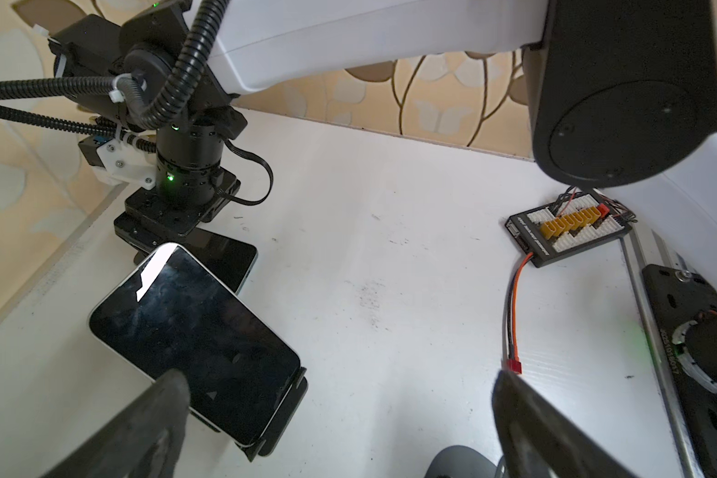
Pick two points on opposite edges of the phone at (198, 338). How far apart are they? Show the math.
True span: about 14.3 cm
Opposite edges: (125, 280), (280, 403)
Span in the image = sqrt((280 - 125)^2 + (403 - 280)^2) = 198 px
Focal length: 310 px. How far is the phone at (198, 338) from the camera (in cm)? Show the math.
Depth = focal length * true span / span in the image = 310 * 14.3 / 198 = 22.4 cm
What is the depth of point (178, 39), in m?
0.17
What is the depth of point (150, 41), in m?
0.18
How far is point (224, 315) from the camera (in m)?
0.23
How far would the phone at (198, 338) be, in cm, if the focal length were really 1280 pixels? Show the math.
Depth = focal length * true span / span in the image = 1280 * 14.3 / 198 = 92.4 cm
